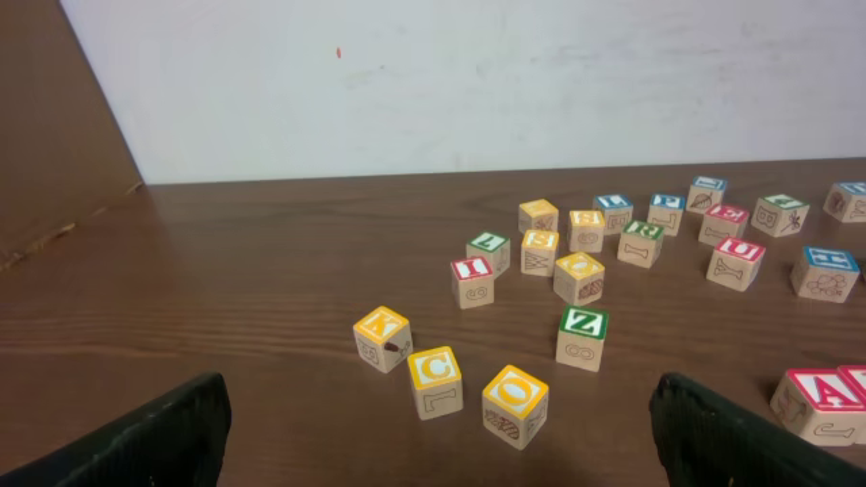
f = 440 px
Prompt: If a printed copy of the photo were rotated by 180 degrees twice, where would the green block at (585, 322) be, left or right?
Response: Right.

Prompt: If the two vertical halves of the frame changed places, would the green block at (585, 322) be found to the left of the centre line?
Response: Yes.

